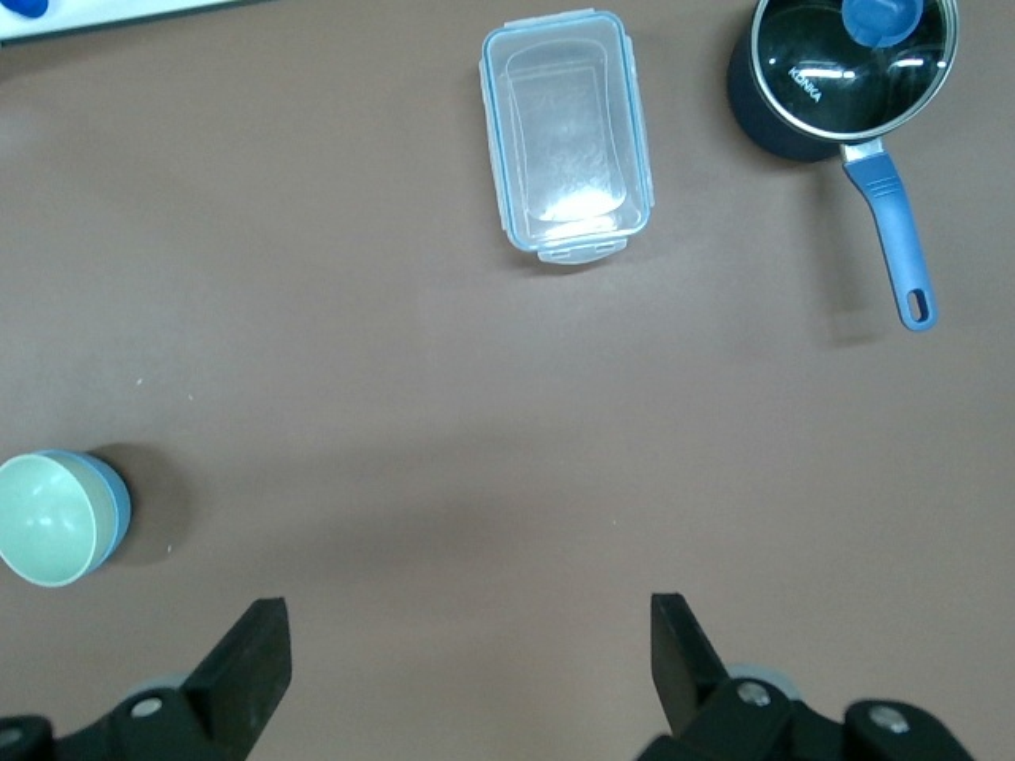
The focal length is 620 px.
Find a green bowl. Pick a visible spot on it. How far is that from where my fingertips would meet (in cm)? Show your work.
Where the fingertips would meet: pixel (471, 606), depth ≈ 16.4 cm
Green bowl: pixel (45, 520), depth ≈ 63.6 cm
Ahead = object depth - fingertip depth = 63.6 - 16.4 = 47.2 cm
Right of the fingertips ≈ -47.8 cm
Down from the fingertips ≈ 8.5 cm
Total distance = √(ahead² + right² + down²) = √(47.2² + (-47.8)² + 8.5²) = 67.7 cm
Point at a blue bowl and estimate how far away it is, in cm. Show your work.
Position in the image: (113, 506)
Edge pixels: (65, 451), (65, 584)
Size in pixels = 584 - 451 = 133 px
Real size ≈ 13.4 cm
Distance from the camera = focal length × real size / size in pixels = 620 × 13.4 / 133 = 62.5 cm
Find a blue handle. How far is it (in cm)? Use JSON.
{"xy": [895, 225], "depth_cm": 53.0}
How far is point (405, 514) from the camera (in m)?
0.65
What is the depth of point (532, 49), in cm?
56.2
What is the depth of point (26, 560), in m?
0.63
